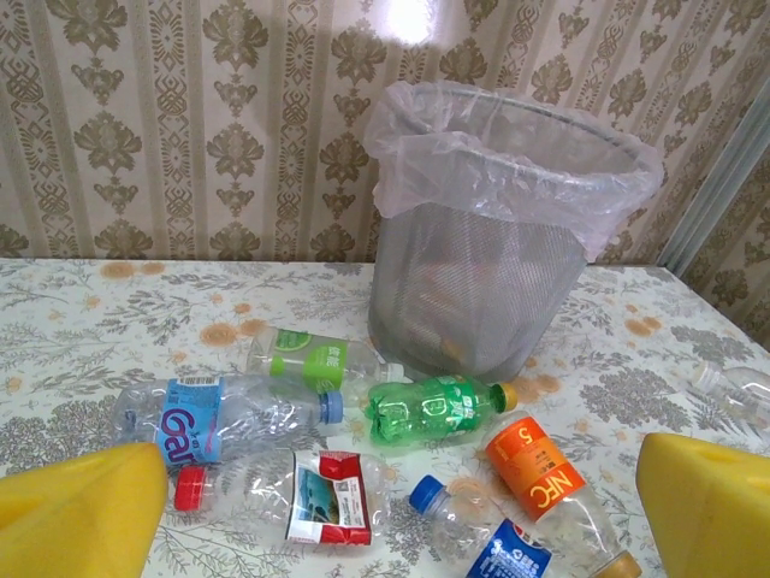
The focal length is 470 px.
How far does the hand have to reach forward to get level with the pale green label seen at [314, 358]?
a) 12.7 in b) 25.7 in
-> a)
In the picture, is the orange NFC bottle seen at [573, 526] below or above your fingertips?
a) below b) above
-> a)
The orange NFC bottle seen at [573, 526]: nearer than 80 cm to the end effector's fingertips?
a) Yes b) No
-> a)
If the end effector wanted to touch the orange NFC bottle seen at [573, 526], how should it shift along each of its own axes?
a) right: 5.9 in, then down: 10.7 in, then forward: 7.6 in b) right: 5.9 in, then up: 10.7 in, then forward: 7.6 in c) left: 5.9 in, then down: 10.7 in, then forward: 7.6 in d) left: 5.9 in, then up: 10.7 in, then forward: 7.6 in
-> a)
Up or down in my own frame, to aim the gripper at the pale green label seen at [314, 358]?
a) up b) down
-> b)
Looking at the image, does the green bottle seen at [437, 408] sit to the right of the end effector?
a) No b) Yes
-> b)
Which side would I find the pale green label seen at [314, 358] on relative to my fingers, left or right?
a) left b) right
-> a)
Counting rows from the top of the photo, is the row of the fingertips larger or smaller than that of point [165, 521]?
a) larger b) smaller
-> b)
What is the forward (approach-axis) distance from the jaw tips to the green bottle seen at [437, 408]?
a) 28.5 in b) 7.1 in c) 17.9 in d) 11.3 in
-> d)
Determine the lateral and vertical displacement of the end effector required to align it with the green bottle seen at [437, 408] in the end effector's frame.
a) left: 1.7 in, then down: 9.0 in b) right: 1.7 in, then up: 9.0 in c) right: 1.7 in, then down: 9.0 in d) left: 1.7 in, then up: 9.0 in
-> c)
